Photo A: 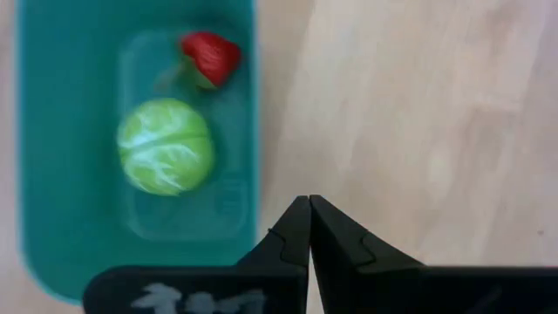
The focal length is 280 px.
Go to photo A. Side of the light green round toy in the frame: left.
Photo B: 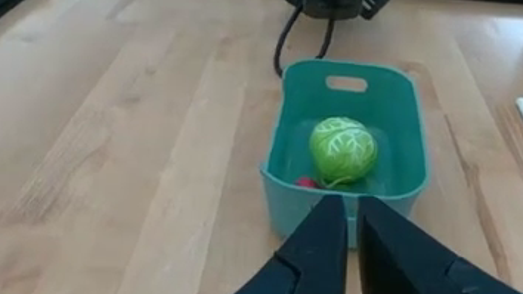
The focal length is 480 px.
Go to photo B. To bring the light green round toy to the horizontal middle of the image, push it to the left.
